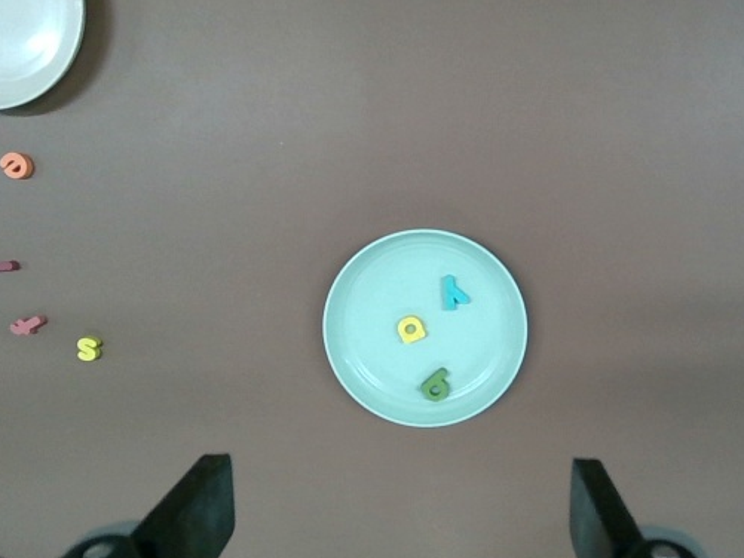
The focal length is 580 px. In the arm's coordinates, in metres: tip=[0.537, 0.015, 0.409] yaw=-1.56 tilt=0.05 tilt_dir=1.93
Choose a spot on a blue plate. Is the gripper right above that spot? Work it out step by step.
Blue plate: pixel (435, 278)
Where the gripper would land: (448, 268)
Offset right in the picture ≈ -0.012 m
Offset up in the picture ≈ -0.010 m
Picture right, in the arm's axes = (cos(yaw), sin(yaw)) = (cos(-1.56), sin(-1.56)) = (0.011, -1.000)
Picture up, in the arm's axes = (-sin(yaw), cos(yaw)) = (1.000, 0.011)
Move = offset right · picture right + offset up · picture up = -0.012 · (0.011, -1.000) + (-0.010) · (1.000, 0.011) = (-0.010, 0.012) m
Target = tip + move = (0.537, 0.015) + (-0.010, 0.012) = (0.527, 0.027) m
Distance to move = √((-0.010)² + 0.012²) = 0.016 m
Lined up (within 0.02 m)? 0.016 < 0.02, so yes
